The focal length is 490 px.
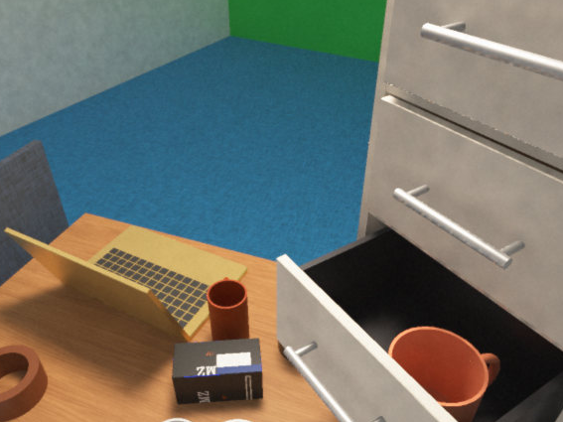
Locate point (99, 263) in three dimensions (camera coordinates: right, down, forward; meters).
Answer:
(-0.373, 0.108, 0.972)

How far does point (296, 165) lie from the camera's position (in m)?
2.788

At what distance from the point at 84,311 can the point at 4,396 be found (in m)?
0.221

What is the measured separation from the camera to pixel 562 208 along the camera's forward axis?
388mm

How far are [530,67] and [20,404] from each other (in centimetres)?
76.8

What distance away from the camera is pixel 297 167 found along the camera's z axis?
277.0cm

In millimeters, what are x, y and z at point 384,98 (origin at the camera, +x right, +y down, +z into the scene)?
(105, -114, 509)

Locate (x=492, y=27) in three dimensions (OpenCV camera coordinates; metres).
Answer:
(0.160, -0.140, 0.388)

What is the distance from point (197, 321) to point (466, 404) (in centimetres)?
51.7

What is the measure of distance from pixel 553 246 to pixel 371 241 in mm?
237

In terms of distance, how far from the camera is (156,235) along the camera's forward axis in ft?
3.439

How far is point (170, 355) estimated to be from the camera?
80.6 cm

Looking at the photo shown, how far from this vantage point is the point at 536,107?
14.94 inches

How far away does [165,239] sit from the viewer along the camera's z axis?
1.037 m

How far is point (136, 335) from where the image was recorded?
2.758 ft

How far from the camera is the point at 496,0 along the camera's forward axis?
378mm

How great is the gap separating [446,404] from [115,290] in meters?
0.515

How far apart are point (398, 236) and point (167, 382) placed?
1.409 feet
